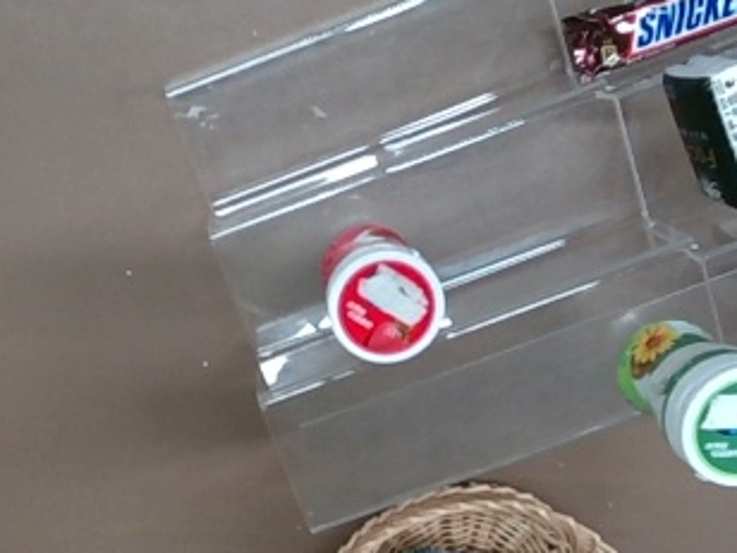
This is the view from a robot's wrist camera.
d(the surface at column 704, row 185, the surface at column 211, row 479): 34.4 centimeters
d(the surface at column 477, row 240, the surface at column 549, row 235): 4.4 centimeters
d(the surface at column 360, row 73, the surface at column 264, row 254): 12.2 centimeters
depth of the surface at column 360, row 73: 55.3 centimeters
